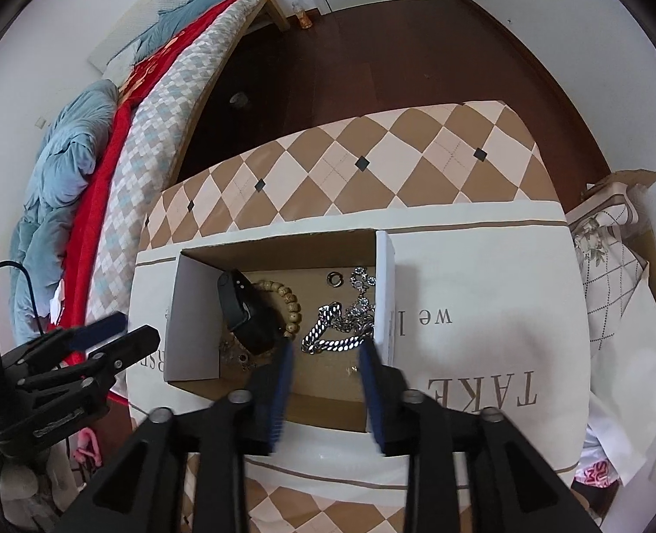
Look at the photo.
[request] how far the spot at (x=123, y=327) from the spot at (x=114, y=153)
Use inches. Round it.
[reply] approx. 22 inches
[request] How far away from the viewer does the spot at (x=114, y=153) sit in inches? Round it.
[reply] approx. 18 inches
[request] How far into the scene is the spot at (x=384, y=127), counting from the camera in inches? Round it.
[reply] approx. 10 inches
